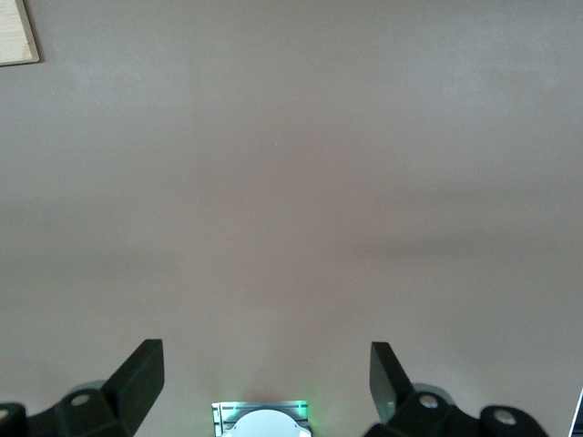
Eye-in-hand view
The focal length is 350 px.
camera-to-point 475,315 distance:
67.4 centimetres
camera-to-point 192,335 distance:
67.0 centimetres
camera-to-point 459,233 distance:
62.4 centimetres
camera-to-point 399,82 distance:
54.8 centimetres
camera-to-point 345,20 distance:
52.1 centimetres
